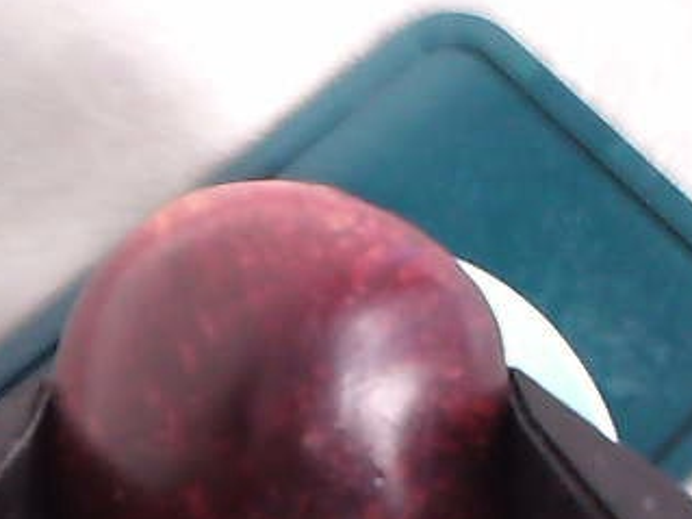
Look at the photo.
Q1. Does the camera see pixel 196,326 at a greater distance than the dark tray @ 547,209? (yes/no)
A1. no

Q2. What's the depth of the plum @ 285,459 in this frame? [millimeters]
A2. 102 millimeters

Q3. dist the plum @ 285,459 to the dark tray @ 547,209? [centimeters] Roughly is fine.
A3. 24 centimeters

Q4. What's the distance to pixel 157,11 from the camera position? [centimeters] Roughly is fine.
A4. 33 centimeters

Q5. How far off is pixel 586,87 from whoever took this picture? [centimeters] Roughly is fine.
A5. 34 centimeters

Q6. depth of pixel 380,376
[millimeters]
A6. 105 millimeters

